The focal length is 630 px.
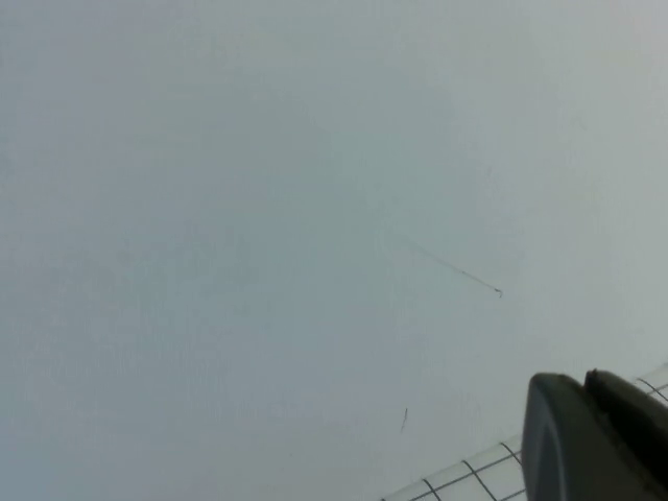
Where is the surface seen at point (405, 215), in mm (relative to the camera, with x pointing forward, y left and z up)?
(522, -57, 34)

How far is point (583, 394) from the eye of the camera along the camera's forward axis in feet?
0.34

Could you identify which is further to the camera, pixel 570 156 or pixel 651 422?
pixel 570 156

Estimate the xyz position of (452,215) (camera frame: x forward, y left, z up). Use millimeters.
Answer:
(541, -99, 35)

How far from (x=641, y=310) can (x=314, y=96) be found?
45.5 centimetres

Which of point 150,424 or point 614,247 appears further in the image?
point 614,247

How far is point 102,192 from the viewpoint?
0.42 m

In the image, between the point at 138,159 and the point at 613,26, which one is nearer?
the point at 138,159

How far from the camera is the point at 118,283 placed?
449 mm

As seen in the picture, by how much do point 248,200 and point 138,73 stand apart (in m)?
0.11

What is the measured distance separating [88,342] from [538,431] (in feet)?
1.35

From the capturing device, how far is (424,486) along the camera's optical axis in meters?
0.66

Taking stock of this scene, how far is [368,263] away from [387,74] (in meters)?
0.15

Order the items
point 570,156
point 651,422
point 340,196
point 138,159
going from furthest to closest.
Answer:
1. point 570,156
2. point 340,196
3. point 138,159
4. point 651,422

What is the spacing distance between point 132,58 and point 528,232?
0.37m

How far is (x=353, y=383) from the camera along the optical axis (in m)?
0.57

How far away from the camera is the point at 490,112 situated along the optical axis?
51.5 cm

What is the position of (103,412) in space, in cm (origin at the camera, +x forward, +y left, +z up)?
(48.7, 17.7, -11.9)

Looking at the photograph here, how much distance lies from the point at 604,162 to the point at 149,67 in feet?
1.33

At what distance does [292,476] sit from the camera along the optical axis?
0.59 m

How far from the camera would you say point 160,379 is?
494 mm

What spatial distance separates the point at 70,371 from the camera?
0.46 meters

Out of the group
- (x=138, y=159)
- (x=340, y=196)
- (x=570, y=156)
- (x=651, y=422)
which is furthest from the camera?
(x=570, y=156)
